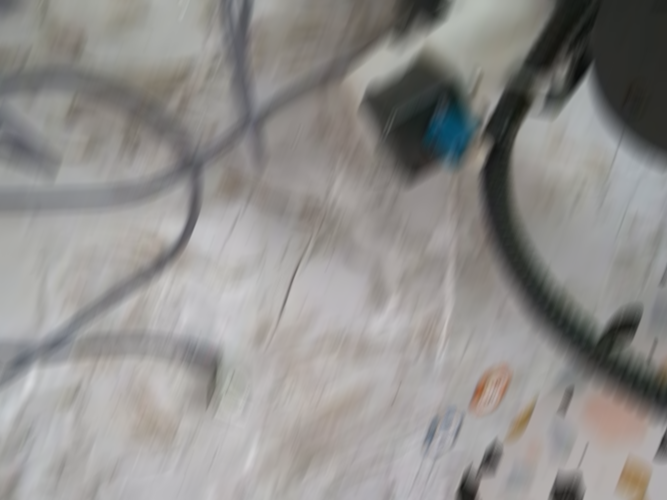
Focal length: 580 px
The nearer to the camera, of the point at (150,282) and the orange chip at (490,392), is the point at (150,282).
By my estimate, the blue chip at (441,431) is 594 mm from the camera.
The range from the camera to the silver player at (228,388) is 410 mm.
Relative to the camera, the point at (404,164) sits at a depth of 245 mm.
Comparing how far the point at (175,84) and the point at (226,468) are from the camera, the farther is the point at (226,468).
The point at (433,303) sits 495 mm from the camera.
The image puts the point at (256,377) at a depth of 454 mm.
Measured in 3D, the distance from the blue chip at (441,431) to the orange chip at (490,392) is 59 mm.
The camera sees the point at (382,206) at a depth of 421 mm.
